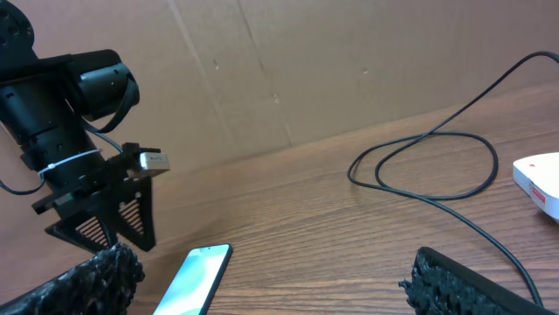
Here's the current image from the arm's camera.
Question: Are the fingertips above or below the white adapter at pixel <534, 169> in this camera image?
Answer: below

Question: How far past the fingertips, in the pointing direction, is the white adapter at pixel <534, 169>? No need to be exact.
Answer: roughly 19 cm

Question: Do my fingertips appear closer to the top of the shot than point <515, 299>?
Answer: yes

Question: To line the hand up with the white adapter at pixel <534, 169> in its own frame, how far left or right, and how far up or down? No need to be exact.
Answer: right 27 cm; down 6 cm

